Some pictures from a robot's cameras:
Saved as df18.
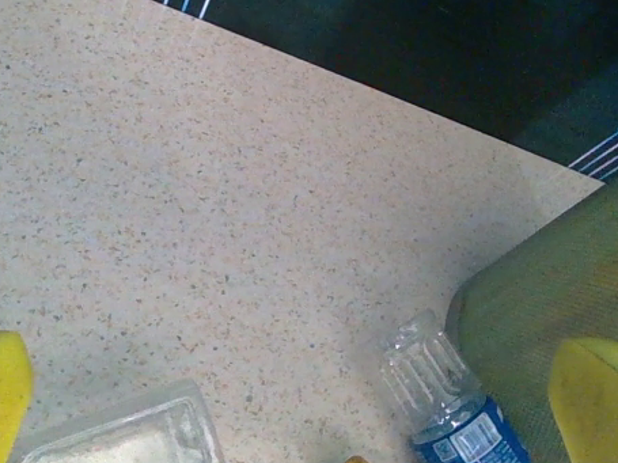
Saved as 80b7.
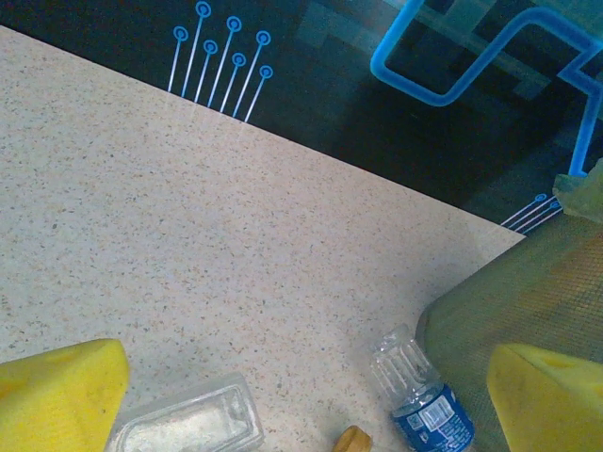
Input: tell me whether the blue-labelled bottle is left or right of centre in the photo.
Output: Right.
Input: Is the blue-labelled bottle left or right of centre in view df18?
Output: Right.
